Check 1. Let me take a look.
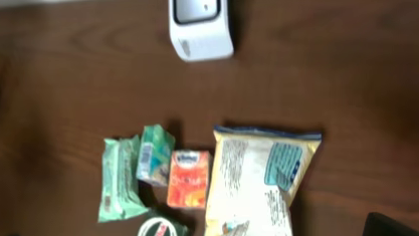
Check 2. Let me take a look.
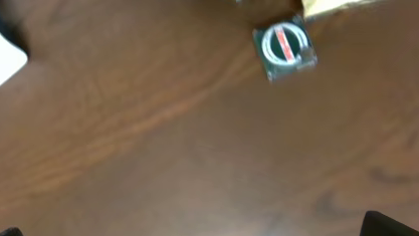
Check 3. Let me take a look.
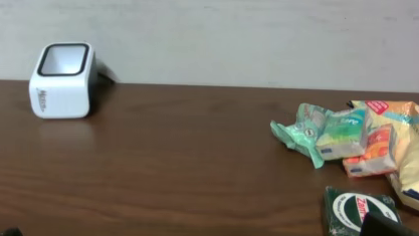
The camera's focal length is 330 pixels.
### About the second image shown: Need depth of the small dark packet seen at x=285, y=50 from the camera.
0.430m

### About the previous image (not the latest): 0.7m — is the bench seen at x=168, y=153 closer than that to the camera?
yes

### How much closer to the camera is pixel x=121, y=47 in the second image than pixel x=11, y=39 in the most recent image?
0.096m

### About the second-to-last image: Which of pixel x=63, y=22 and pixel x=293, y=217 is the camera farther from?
pixel x=63, y=22

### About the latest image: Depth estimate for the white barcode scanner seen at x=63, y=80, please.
0.468m

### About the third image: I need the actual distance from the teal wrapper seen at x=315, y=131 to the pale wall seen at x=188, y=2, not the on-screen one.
0.300m

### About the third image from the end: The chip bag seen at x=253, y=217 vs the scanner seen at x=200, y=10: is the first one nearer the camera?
yes

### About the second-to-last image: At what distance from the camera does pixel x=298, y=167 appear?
0.426m

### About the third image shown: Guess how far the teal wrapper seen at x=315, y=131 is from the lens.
0.429m

